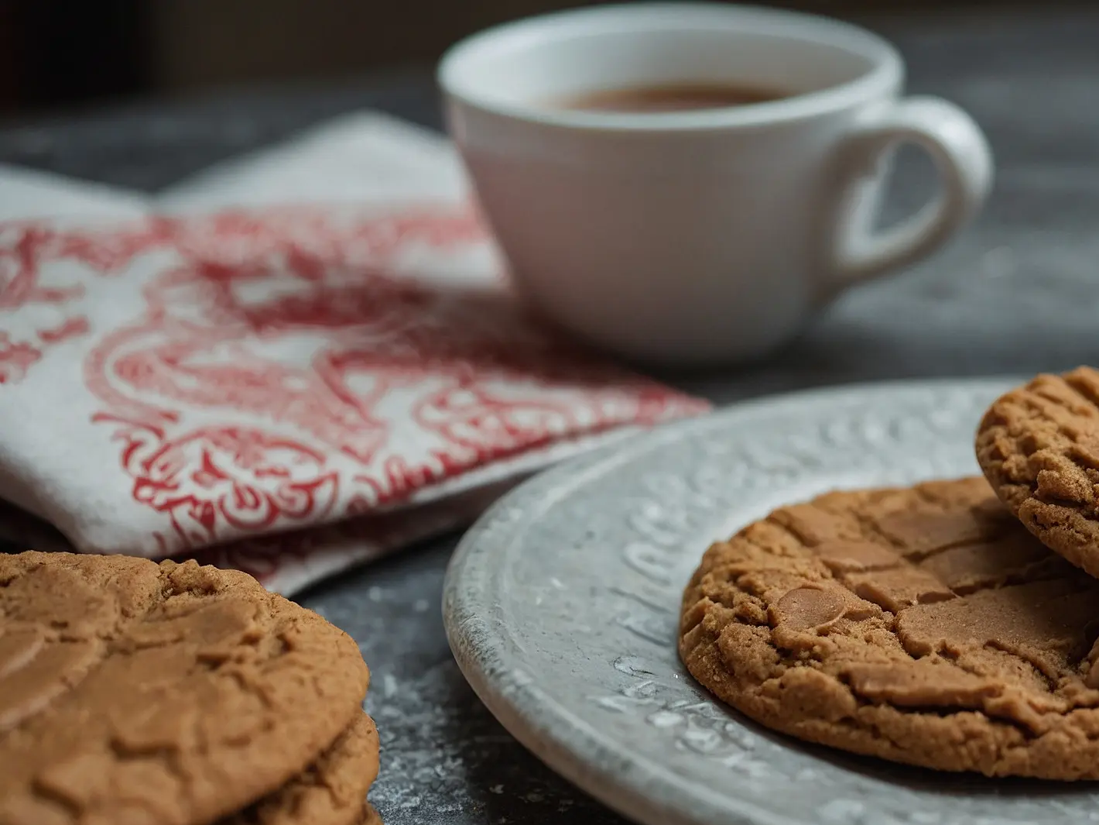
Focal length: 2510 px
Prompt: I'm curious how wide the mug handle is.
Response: 2.7 centimeters

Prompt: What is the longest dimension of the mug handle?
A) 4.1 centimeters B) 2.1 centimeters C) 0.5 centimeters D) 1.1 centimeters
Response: A) 4.1 centimeters

